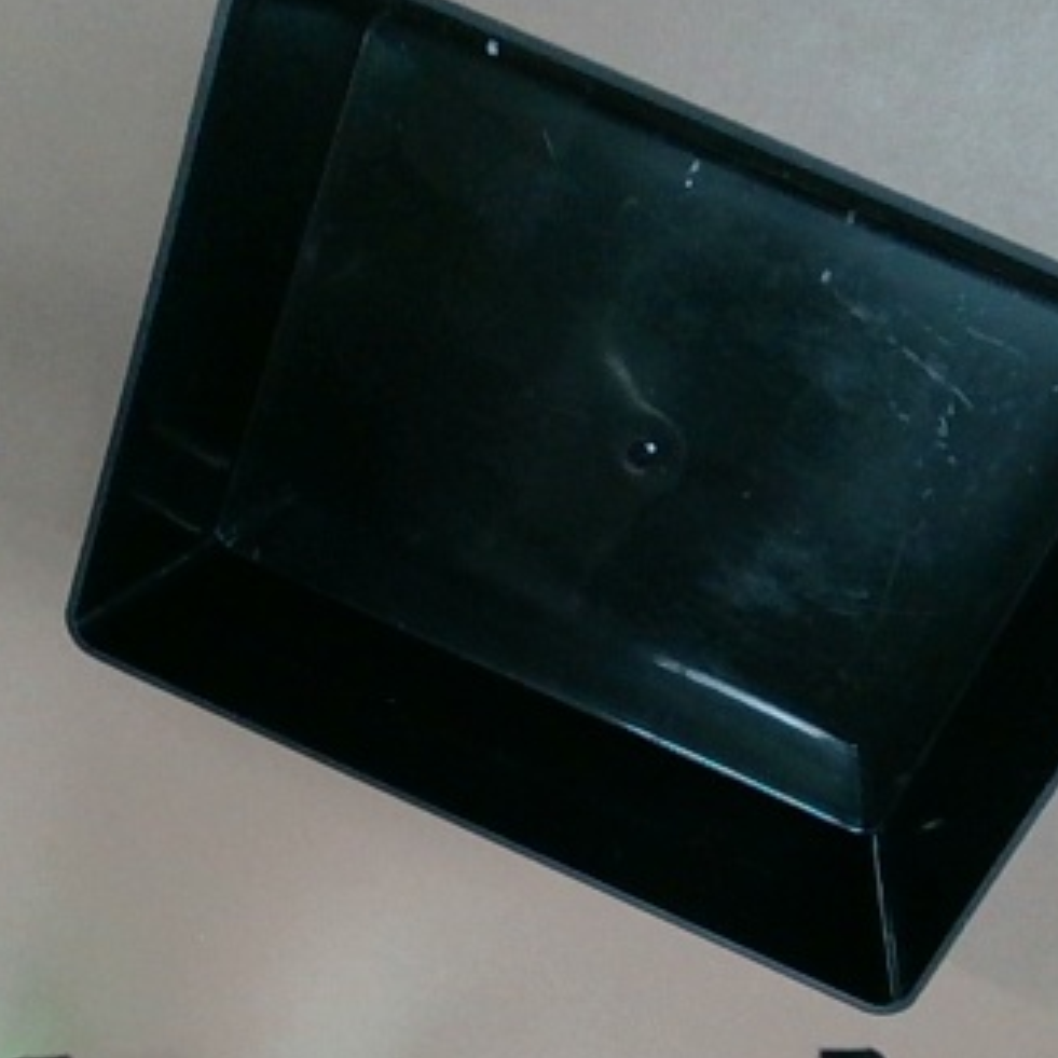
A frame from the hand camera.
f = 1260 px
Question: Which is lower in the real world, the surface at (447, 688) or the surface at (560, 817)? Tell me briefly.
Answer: It's the surface at (447, 688).

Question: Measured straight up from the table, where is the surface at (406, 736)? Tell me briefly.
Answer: Its height is 0.067 m.

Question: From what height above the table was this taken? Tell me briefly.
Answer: The camera is at 0.466 m.

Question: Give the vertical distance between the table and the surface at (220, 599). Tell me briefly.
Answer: Its height is 0.036 m.

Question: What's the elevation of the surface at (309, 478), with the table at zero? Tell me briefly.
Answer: It's 0.000 m up.

